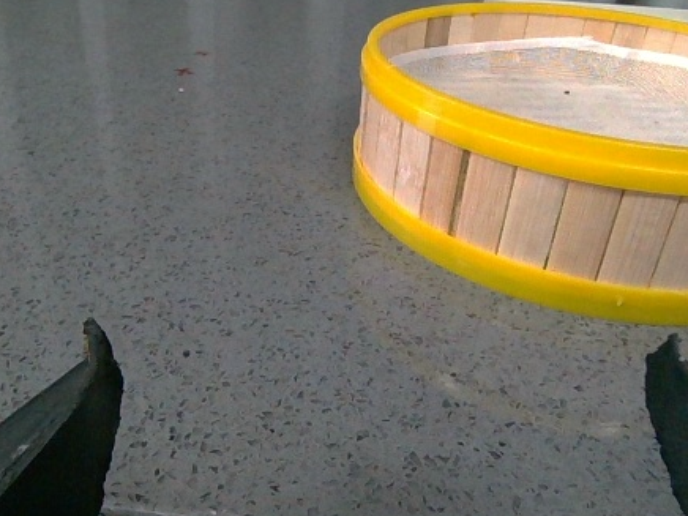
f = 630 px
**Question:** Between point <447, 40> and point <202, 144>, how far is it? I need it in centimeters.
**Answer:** Approximately 15.7 centimeters.

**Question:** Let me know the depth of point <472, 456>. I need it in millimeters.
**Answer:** 179 millimeters or so.

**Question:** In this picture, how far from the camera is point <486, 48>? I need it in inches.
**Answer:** Depth: 15.1 inches.

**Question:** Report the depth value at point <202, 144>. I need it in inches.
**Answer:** Maybe 13.7 inches.

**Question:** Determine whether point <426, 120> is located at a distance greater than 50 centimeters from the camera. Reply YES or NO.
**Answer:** NO

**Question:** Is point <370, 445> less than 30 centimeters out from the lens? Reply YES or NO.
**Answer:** YES

